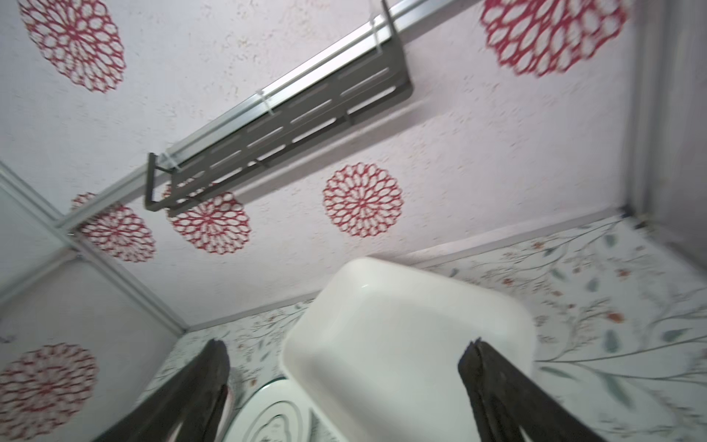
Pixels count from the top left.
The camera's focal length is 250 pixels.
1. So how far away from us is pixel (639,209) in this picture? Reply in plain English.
It's about 43.9 cm away.
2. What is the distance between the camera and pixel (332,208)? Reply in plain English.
Maybe 55.2 cm.
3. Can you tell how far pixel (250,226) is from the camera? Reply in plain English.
Roughly 60.1 cm from the viewpoint.
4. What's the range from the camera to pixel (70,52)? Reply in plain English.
Estimated at 43.4 cm.
